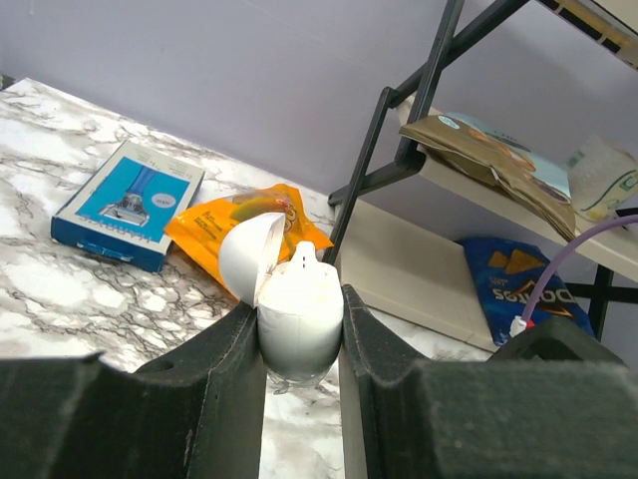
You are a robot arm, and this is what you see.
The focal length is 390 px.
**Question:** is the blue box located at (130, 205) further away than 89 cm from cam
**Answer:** Nope.

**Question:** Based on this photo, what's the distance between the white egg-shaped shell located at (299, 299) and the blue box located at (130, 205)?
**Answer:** Approximately 42.1 cm.

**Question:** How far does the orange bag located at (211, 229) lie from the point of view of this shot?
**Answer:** Its depth is about 44.5 cm.

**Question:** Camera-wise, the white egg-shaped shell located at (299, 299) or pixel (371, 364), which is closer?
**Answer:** Pixel (371, 364), it seems.

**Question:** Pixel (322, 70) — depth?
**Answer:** Estimated at 62.0 cm.

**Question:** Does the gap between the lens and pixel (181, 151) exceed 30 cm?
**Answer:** Yep.

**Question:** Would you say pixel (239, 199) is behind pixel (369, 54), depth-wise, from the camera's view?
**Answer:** Nope.

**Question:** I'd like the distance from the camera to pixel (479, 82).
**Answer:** About 62.6 cm.

